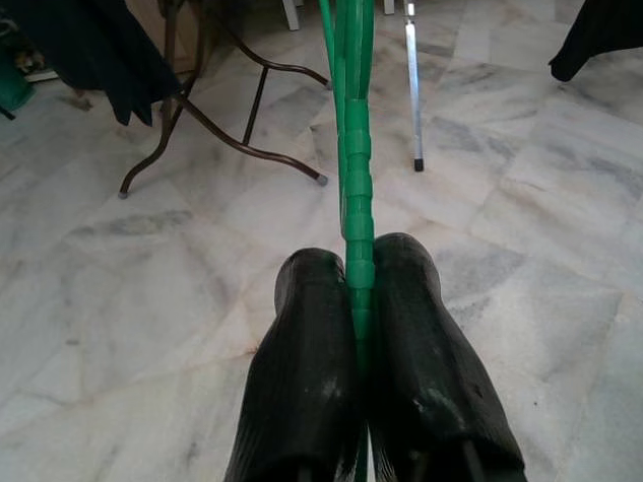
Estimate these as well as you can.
Depth to point (596, 196), please. Answer in a sentence. It's about 878 mm away.
What's farther from the viewpoint: point (103, 326) or point (177, 411)? Answer in a sentence. The farther one is point (103, 326).
what is distance of point (376, 277) to the camera
Tell me briefly. Roughly 82 mm from the viewpoint.
Is point (192, 247) in front of point (168, 73), as seen from the camera? Write 1 for yes and 0 for no. 0
Estimate how far from the lens point (372, 20) is. Tell me briefly. 93 mm.
